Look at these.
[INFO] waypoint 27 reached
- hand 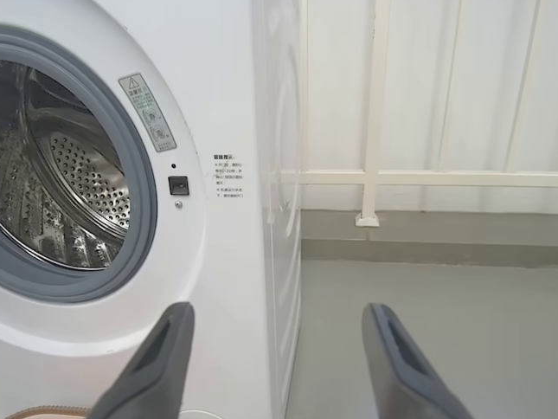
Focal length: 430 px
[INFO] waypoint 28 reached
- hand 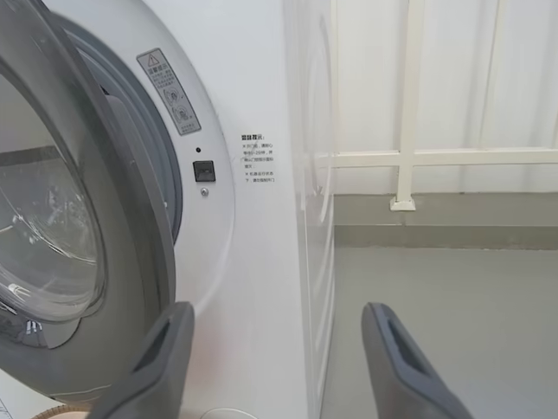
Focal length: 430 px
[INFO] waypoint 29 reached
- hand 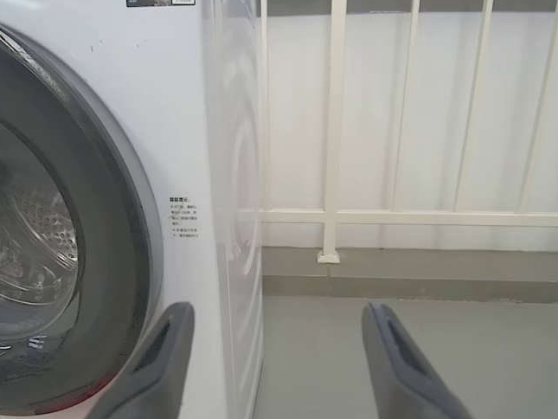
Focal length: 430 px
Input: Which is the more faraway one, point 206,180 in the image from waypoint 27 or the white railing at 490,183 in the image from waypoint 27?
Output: the white railing at 490,183 in the image from waypoint 27
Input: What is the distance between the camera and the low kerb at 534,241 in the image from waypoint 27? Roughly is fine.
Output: ~106 centimeters
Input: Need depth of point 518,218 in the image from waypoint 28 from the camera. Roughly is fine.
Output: ~103 centimeters
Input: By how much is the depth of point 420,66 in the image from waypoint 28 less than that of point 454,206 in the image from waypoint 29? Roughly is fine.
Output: 20 centimeters
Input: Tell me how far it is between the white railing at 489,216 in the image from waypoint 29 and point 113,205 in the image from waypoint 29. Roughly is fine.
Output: ~106 centimeters
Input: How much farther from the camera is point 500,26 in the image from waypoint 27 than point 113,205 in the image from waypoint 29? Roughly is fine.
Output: 64 centimeters
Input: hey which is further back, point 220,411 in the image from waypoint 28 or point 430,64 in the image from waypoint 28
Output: point 430,64 in the image from waypoint 28
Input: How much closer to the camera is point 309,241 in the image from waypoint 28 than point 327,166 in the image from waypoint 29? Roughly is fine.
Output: 67 centimeters
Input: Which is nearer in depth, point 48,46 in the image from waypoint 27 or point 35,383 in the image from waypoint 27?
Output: point 48,46 in the image from waypoint 27
